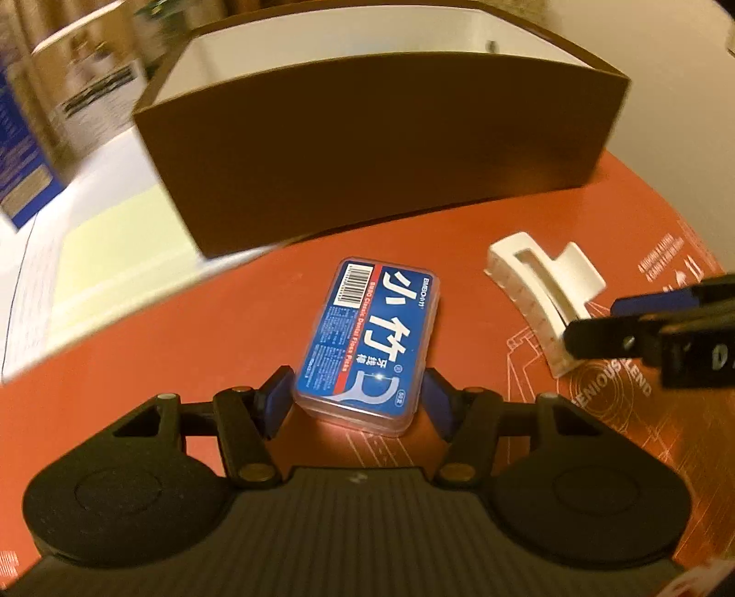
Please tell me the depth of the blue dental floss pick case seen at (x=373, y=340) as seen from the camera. 5.7 inches
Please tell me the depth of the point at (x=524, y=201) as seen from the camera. 9.9 inches
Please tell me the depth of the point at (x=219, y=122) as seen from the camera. 5.6 inches
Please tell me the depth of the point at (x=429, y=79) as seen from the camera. 6.0 inches
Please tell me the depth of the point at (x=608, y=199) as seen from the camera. 10.0 inches
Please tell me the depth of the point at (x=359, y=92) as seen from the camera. 5.9 inches
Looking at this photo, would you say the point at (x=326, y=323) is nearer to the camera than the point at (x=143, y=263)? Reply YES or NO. YES
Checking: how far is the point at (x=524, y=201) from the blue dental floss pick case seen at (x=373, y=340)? 7.5 inches
